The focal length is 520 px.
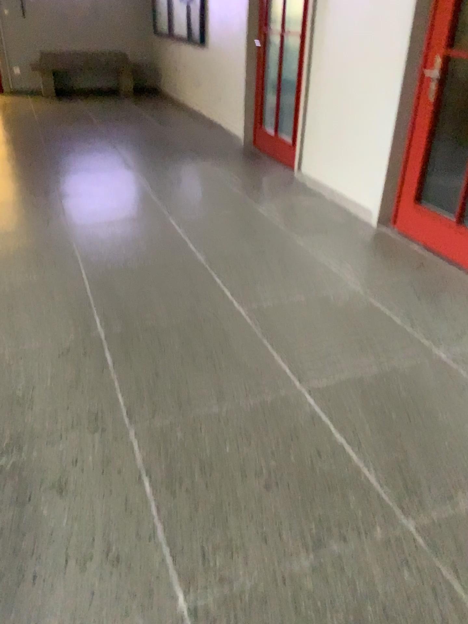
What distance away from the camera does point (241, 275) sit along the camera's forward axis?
2.90 meters

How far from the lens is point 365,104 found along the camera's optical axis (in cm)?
355

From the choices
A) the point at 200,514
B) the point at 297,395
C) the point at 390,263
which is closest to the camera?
the point at 200,514

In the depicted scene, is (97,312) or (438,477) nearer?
(438,477)

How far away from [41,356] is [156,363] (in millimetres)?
496

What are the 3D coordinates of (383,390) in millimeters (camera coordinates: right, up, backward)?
(593, -336, -2049)

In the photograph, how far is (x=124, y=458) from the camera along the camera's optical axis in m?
1.72

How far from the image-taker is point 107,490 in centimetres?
161

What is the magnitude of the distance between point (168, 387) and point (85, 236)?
1651 mm

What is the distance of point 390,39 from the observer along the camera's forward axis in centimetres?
321

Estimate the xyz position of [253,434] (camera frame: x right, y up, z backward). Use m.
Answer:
(0.07, -0.46, -1.83)

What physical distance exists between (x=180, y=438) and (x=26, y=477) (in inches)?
19.9

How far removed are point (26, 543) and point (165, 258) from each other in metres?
1.88

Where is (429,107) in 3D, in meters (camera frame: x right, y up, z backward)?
(1.24, 1.25, -3.26)

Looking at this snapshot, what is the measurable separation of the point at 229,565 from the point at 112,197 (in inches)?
124

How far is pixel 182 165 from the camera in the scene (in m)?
4.78

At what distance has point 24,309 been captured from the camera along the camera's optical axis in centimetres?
253

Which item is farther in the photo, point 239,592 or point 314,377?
point 314,377

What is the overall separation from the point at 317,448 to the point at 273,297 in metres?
1.06

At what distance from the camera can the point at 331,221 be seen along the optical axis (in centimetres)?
363

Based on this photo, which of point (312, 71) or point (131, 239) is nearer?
point (131, 239)

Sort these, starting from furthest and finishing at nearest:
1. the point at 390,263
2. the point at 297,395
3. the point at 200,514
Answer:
1. the point at 390,263
2. the point at 297,395
3. the point at 200,514

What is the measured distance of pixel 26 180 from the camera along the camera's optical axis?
433 centimetres
